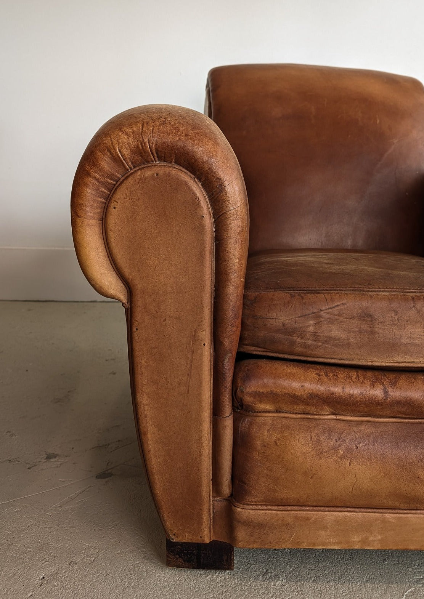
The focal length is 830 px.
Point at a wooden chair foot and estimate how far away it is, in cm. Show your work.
Pixel: (199, 555)
Opposite edges: (166, 553), (233, 557)
Apparent size = sqrt((233 - 166)^2 + (557 - 553)^2) = 67 px
Physical size ≈ 9.0 cm
Depth = focal length * physical size / apparent size = 830 * 9.0 / 67 = 111.5 cm
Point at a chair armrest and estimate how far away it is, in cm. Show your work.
Pixel: (170, 284)
Opposite edges: (152, 104), (194, 539)
Apparent size = sqrt((194 - 152)^2 + (539 - 104)^2) = 437 px
Physical size ≈ 52.4 cm
Depth = focal length * physical size / apparent size = 830 * 52.4 / 437 = 99.5 cm
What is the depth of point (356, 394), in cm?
103.6
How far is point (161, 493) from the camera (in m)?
1.058
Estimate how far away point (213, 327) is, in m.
1.018
